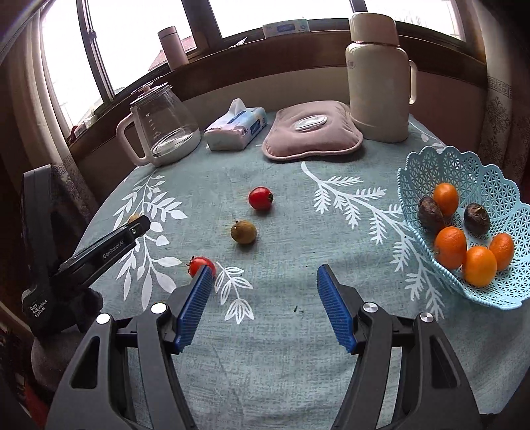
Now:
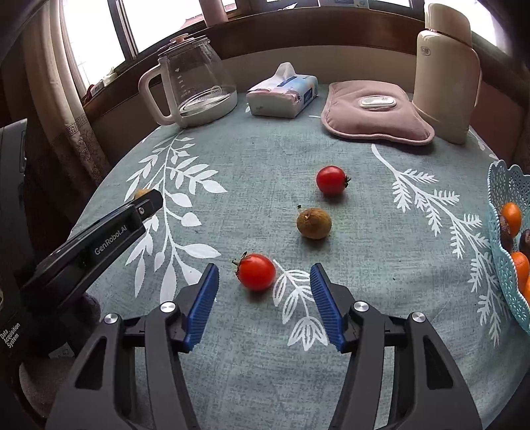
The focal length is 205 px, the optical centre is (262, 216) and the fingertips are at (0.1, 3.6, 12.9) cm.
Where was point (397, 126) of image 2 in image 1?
[323, 142]
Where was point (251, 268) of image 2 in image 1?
[196, 266]
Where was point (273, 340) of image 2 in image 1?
[215, 317]
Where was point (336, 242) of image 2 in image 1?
[261, 244]
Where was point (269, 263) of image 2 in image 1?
[209, 262]
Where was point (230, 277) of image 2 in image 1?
[187, 277]
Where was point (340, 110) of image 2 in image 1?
[277, 137]
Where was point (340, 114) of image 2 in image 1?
[276, 141]
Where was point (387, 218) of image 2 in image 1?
[305, 220]
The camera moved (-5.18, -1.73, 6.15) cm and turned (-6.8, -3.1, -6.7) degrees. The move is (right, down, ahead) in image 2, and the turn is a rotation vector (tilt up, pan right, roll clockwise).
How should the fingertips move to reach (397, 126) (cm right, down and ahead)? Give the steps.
Same point in image 1: (323, 142)
Lens distortion: too large to triangulate
Depth ~ 20.4 cm
Right of the camera ~ 17.4 cm
Down from the camera ~ -11.7 cm
From the fingertips = (right, down, depth) - fingertips = (17.4, -11.7, 20.4) - (0.1, 3.6, 12.9) = (17.3, -15.3, 7.5) cm
Between the fingers? no
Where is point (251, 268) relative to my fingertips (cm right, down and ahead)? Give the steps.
Same point in image 1: (196, 266)
Lens distortion: too large to triangulate
Depth ~ 13.8 cm
Right of the camera = (x - centre x) * depth / focal length = (251 - 262) * 13.8 / 205 = -0.7 cm
Down from the camera = (y - centre y) * depth / focal length = (268 - 216) * 13.8 / 205 = 3.5 cm
From the fingertips = (right, down, depth) - fingertips = (-0.7, 3.5, 13.8) - (0.1, 3.6, 12.9) = (-0.8, -0.1, 0.9) cm
Between the fingers? maybe
